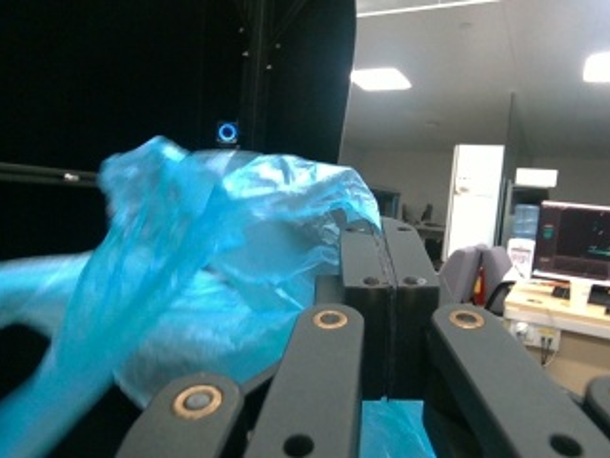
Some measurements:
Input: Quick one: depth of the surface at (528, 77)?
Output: approximately 3.99 m
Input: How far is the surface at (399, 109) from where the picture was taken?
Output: approximately 5.25 m
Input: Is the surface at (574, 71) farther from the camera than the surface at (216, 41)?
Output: yes
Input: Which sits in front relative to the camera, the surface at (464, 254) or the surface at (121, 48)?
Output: the surface at (121, 48)
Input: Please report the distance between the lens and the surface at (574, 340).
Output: approximately 1.40 m
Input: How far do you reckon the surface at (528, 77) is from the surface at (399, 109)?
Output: approximately 1.63 m
